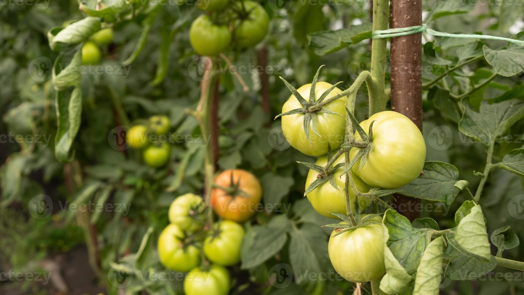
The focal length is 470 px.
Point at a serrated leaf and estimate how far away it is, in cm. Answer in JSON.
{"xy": [434, 183], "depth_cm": 45.3}
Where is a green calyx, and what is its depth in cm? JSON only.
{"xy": [312, 104], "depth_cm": 40.7}
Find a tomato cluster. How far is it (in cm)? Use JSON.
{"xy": [149, 146], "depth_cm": 100.5}
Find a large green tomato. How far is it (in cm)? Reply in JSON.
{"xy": [391, 151], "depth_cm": 39.2}
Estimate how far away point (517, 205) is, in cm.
70.3
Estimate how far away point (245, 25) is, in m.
0.708
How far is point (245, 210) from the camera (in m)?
0.756
